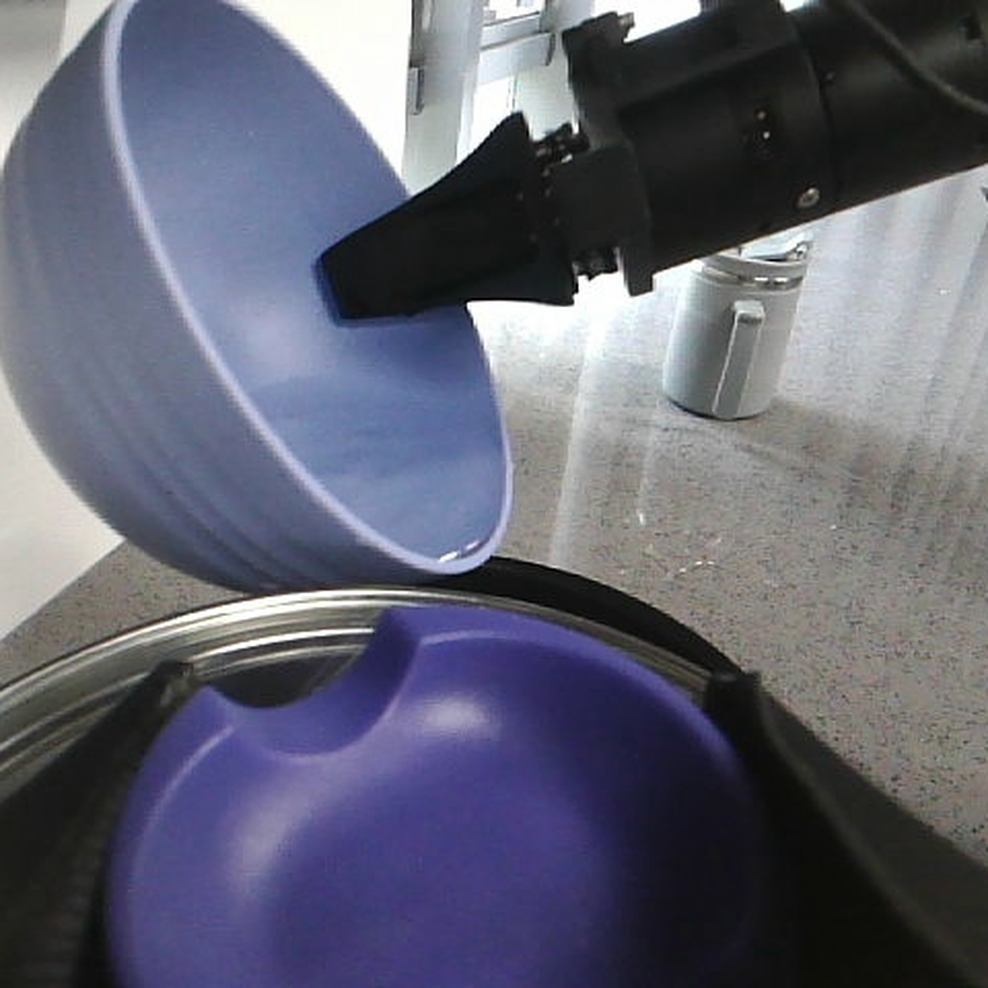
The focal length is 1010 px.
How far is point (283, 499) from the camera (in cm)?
19.2
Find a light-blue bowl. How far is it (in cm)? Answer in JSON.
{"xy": [213, 350], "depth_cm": 18.0}
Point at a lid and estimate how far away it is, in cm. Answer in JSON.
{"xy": [7, 721], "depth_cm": 18.4}
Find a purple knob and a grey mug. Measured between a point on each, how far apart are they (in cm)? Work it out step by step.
Purple knob: at (439, 826), depth ≈ 9.1 cm
Grey mug: at (735, 332), depth ≈ 72.1 cm
Offset in the image plane ≈ 23.1 cm
Depth offset = 72.1 - 9.1 = 63.0 cm
Distance = √(offset in the image plane² + depth offset²) = √(23.1² + 63.0²) = 67.1 cm
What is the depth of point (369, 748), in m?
0.093
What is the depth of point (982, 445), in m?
0.776
